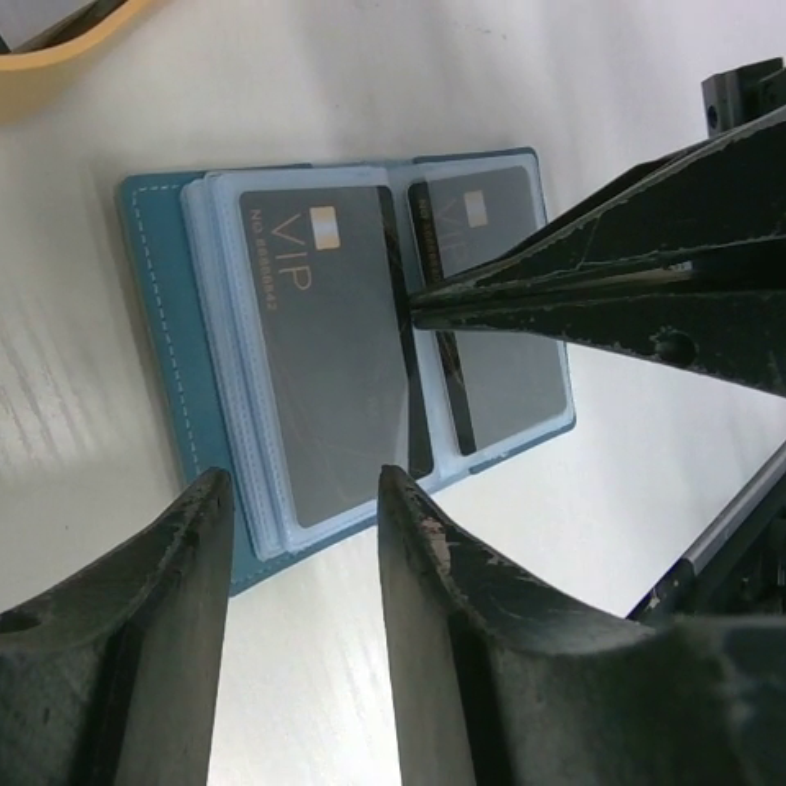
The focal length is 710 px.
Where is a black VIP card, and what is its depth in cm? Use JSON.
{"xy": [318, 230], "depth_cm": 18.7}
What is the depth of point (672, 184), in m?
0.138
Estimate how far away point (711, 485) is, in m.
0.341
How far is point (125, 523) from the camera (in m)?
0.167
